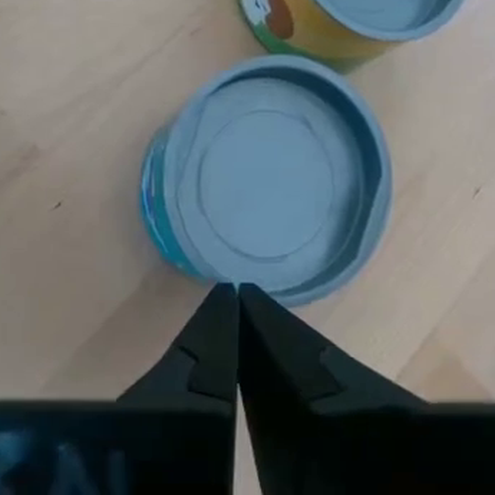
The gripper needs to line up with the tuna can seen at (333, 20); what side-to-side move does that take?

Right: 0.029 m.

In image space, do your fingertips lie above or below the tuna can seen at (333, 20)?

Below.

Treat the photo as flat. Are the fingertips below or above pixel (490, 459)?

Above.

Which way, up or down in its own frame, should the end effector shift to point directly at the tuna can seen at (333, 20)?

Up.

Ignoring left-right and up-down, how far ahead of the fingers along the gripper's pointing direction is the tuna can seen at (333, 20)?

About 0.039 m.

